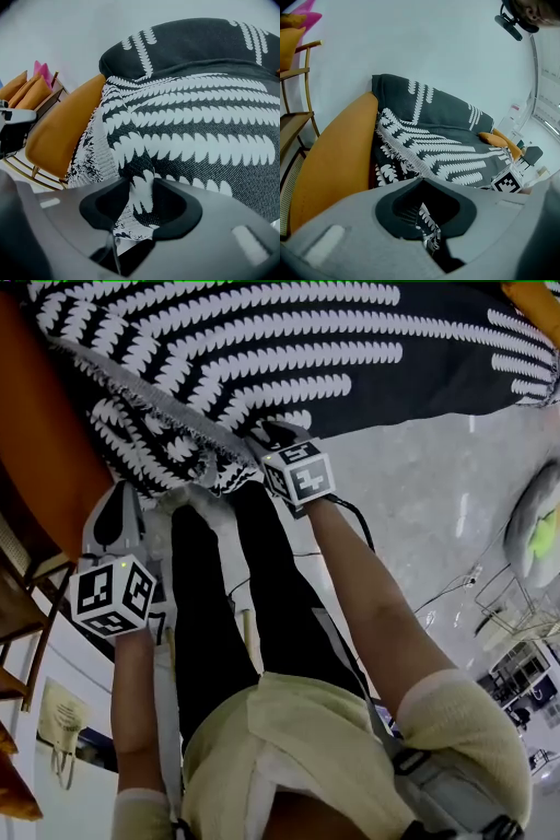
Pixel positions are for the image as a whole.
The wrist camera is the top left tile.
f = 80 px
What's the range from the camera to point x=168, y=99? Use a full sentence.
Point x=168, y=99 lies at roughly 181 mm from the camera.
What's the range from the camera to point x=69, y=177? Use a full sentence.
Point x=69, y=177 lies at roughly 212 mm from the camera.
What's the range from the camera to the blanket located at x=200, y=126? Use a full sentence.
The blanket located at x=200, y=126 lies at roughly 104 mm from the camera.
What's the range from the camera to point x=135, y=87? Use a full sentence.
Point x=135, y=87 lies at roughly 397 mm from the camera.
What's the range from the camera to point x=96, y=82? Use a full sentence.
Point x=96, y=82 lies at roughly 348 mm from the camera.
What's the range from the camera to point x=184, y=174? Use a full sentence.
Point x=184, y=174 lies at roughly 83 mm from the camera.
